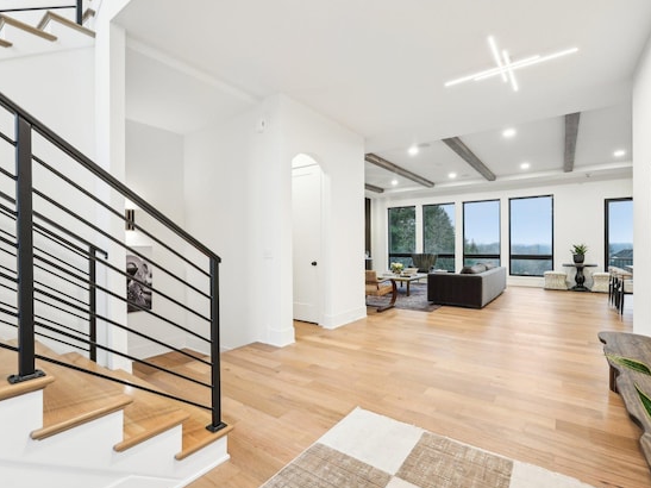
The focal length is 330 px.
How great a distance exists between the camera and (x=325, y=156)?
450 centimetres

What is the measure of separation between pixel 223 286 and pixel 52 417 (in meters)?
3.26

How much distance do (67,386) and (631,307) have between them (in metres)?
7.97

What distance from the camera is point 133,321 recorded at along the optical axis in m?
4.54

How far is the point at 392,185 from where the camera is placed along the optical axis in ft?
32.1

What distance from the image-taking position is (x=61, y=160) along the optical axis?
273 centimetres

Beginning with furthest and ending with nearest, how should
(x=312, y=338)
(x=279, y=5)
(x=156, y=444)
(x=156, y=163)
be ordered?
1. (x=156, y=163)
2. (x=312, y=338)
3. (x=279, y=5)
4. (x=156, y=444)

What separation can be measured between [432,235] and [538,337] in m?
6.97

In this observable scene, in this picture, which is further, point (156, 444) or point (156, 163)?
point (156, 163)

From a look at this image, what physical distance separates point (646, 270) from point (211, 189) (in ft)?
16.1

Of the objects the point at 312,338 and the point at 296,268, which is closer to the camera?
the point at 312,338

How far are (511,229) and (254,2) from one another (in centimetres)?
916

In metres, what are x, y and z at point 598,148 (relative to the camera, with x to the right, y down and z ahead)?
(5.26, -1.85, 6.04)

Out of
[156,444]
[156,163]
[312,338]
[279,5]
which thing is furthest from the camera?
[156,163]

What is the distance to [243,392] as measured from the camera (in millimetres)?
2684

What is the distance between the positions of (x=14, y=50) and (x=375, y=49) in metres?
2.74

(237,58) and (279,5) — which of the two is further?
(237,58)

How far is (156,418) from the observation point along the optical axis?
1724 mm

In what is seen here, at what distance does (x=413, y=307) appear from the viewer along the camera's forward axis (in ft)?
19.7

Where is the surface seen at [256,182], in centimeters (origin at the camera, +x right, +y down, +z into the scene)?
(-83, -75, 411)

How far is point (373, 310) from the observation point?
228 inches

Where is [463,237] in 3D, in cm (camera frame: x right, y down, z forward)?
(433, -20, 1004)

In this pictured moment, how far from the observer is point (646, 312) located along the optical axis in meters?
2.71
